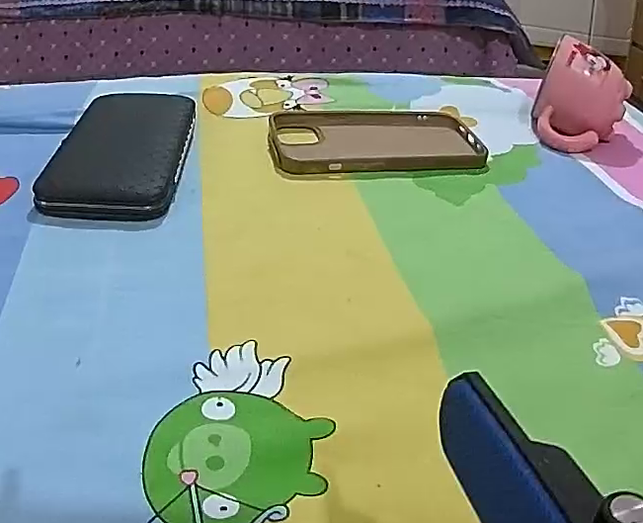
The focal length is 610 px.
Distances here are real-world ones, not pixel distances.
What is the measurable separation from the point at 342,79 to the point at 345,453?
1.232 ft

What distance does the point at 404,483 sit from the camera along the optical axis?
0.200 metres

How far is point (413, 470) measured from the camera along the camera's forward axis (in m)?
0.204

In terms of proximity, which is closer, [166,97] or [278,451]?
[278,451]

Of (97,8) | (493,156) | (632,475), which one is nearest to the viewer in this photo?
(632,475)

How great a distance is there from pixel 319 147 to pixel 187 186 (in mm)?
99

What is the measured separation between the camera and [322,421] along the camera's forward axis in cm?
22.0

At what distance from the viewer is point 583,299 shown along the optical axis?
0.294 metres

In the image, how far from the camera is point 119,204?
317 millimetres

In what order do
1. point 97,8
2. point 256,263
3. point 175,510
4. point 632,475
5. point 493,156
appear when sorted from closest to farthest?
point 175,510 < point 632,475 < point 256,263 < point 493,156 < point 97,8

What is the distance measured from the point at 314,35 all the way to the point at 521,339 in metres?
0.959

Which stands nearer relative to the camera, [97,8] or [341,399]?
[341,399]

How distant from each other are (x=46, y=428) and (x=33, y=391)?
2.2 cm

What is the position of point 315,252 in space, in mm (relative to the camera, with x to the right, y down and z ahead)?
(-3, -5, 311)

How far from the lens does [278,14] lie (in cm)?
107.2

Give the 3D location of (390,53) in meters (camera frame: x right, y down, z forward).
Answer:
(0.145, -0.397, 1.142)

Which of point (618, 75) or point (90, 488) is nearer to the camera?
point (90, 488)

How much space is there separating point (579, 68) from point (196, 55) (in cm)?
82.6

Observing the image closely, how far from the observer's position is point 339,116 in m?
0.441

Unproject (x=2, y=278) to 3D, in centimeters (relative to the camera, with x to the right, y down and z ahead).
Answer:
(-15.3, 1.0, 26.7)

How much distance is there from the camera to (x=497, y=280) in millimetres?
303

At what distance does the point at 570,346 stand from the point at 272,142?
0.240 meters

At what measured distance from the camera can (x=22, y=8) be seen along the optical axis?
0.989 meters
